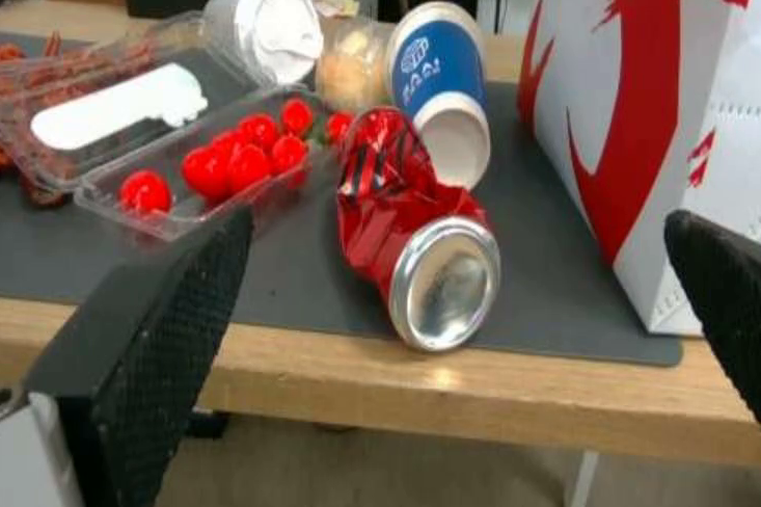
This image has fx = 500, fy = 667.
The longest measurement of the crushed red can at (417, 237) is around 0.131m.
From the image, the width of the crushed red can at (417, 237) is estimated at 0.071m.
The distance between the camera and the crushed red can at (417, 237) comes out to 0.226m.
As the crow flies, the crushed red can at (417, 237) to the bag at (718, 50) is 0.145m.
